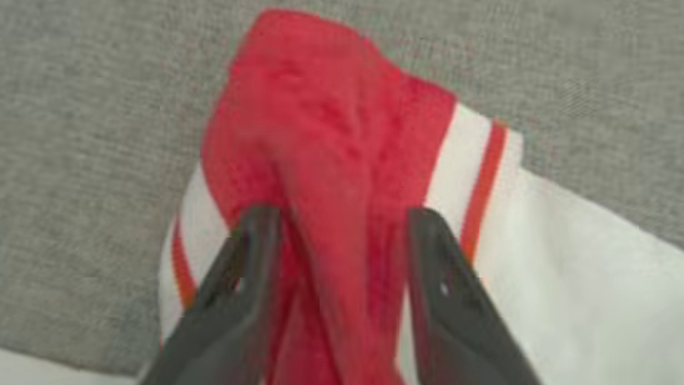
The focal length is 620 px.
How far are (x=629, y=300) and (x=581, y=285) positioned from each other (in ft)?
0.034

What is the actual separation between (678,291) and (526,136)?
1.70 inches

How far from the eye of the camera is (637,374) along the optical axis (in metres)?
0.118

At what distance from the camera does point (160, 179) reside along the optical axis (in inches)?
4.78

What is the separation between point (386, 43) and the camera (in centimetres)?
13.8

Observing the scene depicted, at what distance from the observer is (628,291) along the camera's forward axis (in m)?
0.122

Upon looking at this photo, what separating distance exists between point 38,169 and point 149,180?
22 mm

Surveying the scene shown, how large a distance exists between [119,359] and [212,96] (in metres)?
0.055

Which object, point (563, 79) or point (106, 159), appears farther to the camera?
point (563, 79)

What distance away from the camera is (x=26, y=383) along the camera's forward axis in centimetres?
10.9

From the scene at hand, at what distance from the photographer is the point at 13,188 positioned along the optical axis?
117 mm

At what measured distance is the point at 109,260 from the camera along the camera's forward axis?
0.116 m

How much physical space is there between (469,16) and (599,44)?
1.28 inches

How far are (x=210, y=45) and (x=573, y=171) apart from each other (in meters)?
0.085

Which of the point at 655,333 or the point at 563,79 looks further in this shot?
the point at 563,79

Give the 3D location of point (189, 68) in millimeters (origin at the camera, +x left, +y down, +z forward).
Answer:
(33, -27, 129)

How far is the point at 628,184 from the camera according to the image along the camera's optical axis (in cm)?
13.9

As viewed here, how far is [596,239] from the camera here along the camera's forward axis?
0.123 m

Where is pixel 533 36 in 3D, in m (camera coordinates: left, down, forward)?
(-0.045, -0.037, 0.145)

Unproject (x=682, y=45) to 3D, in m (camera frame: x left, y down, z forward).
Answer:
(-0.084, -0.036, 0.152)
